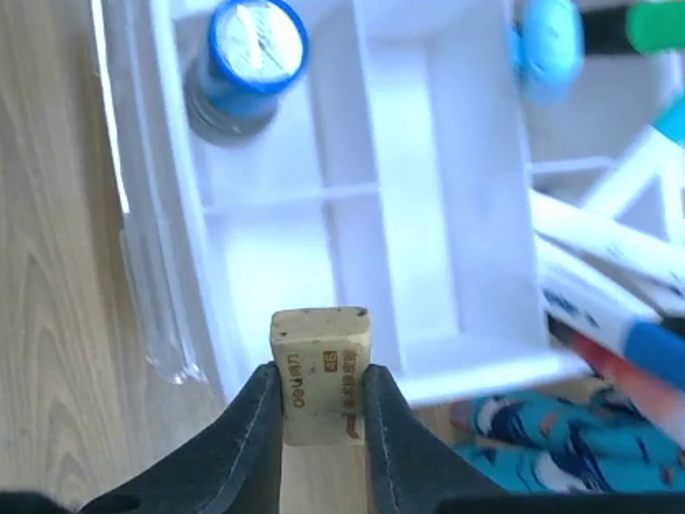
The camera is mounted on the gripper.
1. Looking at this photo, what's the depth of the tan block located at column 318, row 363?
Around 139 mm.
2. Looking at this photo, what's the depth of the spot at column 25, row 429?
Around 392 mm.
3. Looking at this photo, what's the depth of the spot at column 440, row 236?
Around 264 mm.
4. Looking at this photo, what's the depth of the spot at column 661, row 363?
Around 177 mm.
5. Looking at this photo, what's the depth of the spot at column 419, row 70?
Around 261 mm.
6. Looking at this photo, what's the depth of the spot at column 494, row 387?
Around 208 mm.
7. Measure the tan block located at column 318, row 363 to the spot at column 468, row 53, straight line.
It comes to 147 mm.
8. i need the depth for the spot at column 468, row 53
Its depth is about 238 mm.
